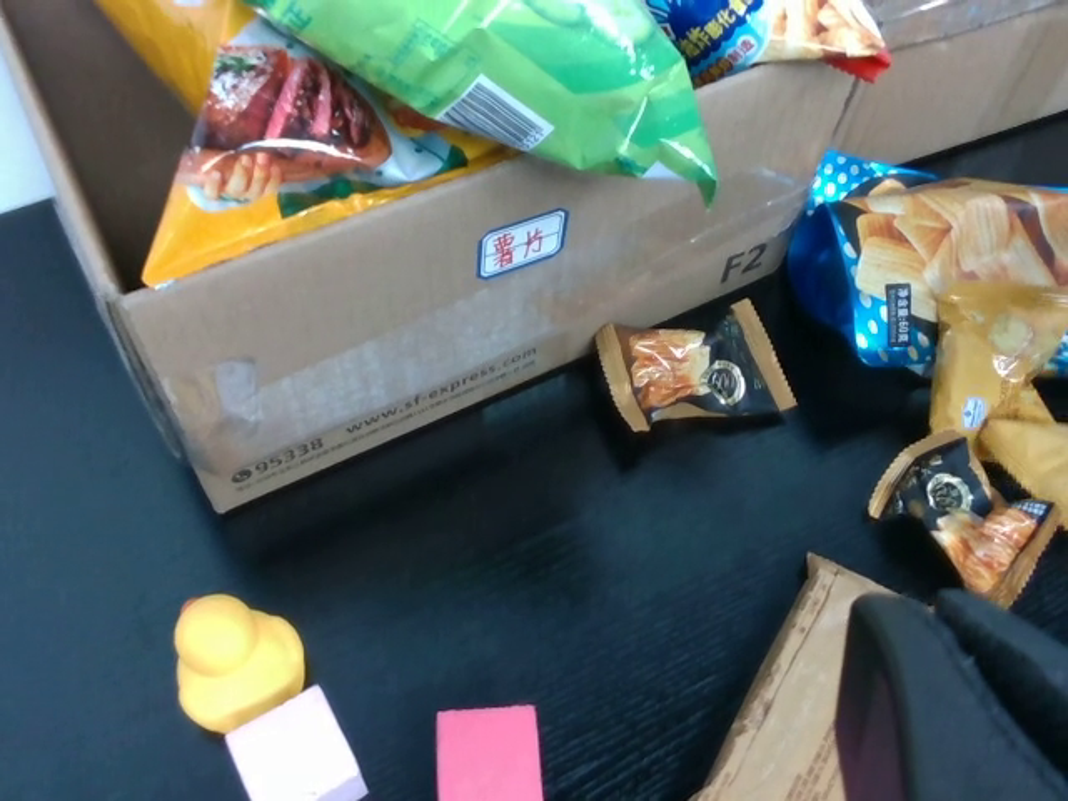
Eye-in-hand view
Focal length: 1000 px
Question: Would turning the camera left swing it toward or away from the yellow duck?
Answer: toward

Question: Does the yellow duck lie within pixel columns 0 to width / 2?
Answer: yes

